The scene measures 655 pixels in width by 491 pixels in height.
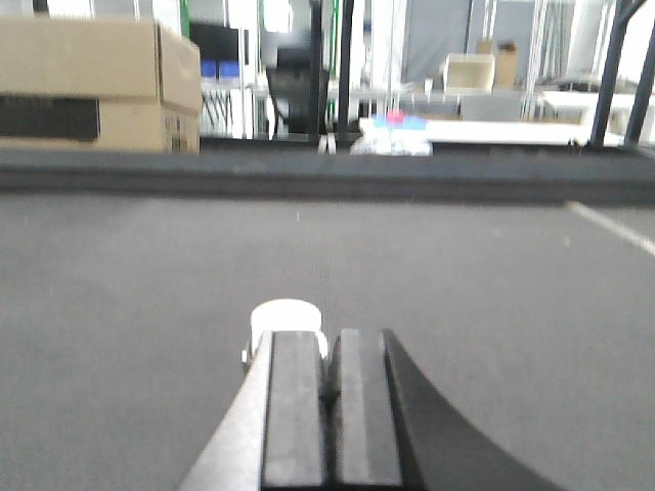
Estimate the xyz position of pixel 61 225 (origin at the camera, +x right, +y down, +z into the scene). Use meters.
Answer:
(-0.388, -0.005, 0.748)

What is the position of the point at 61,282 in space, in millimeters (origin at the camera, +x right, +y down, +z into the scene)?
(-296, 60, 570)

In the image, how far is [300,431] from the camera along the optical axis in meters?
0.083

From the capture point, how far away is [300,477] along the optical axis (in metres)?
0.075

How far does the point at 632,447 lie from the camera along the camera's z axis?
33.8 cm

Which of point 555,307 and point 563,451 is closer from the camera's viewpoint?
point 563,451

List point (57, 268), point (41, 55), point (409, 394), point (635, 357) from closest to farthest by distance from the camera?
point (409, 394), point (635, 357), point (57, 268), point (41, 55)

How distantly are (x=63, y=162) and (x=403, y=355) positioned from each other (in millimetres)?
931

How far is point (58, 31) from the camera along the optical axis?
858 mm

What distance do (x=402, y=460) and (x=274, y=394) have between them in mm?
26

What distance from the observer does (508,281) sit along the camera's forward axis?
1.963 ft

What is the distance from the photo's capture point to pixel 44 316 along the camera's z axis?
0.498 m

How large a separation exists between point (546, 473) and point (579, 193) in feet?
2.502

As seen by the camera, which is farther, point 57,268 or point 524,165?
point 524,165

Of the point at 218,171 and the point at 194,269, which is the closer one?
the point at 194,269

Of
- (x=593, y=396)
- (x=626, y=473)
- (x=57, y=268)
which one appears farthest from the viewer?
(x=57, y=268)

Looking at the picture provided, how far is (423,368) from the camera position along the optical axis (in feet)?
1.393

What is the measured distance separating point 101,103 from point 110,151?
8.4 centimetres

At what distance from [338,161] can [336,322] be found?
18.52 inches

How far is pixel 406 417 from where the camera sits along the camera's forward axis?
0.275 feet

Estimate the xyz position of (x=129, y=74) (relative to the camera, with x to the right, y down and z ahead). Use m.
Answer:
(-0.340, -0.267, 0.880)

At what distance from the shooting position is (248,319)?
502mm
